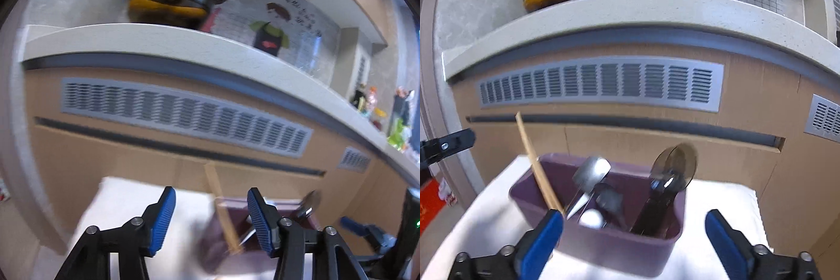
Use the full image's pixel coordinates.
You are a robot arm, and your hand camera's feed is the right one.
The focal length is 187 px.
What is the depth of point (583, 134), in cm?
35.1
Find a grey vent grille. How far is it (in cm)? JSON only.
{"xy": [602, 82], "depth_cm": 28.7}
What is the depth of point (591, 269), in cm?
19.6
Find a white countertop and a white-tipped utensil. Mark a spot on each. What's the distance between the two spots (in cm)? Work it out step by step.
White countertop: at (634, 7), depth: about 19.4 cm
White-tipped utensil: at (591, 219), depth: about 15.4 cm
Offset in the image plane: about 26.3 cm
Depth offset = 19.4 - 15.4 = 4.0 cm
Straight-line distance = sqrt(offset in the image plane^2 + depth offset^2) = sqrt(26.3^2 + 4.0^2) = 26.6 cm
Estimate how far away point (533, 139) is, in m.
0.386
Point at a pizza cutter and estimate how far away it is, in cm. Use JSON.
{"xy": [675, 164], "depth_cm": 17.2}
